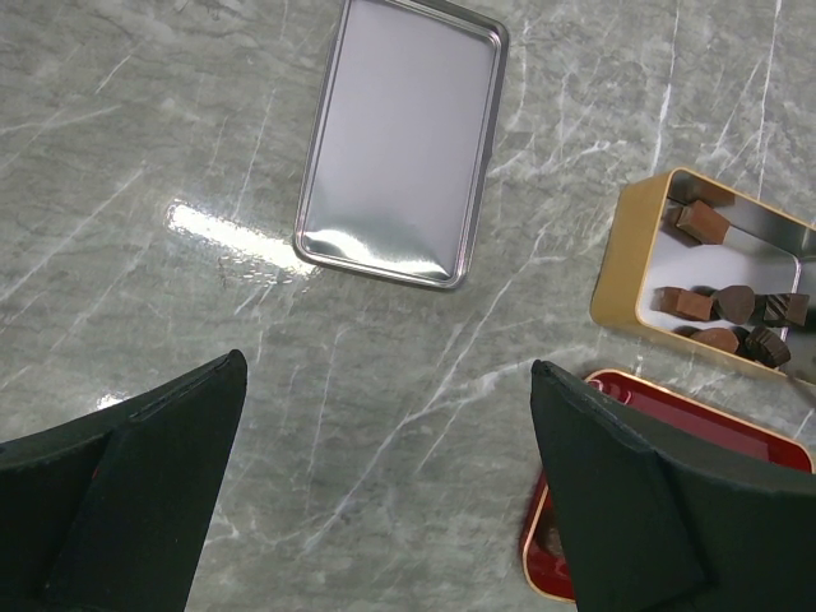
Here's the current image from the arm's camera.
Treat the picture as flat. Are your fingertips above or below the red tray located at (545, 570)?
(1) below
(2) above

(2) above

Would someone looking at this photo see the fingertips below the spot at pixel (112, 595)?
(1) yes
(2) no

(2) no

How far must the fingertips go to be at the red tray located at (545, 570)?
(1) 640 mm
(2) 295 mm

(2) 295 mm

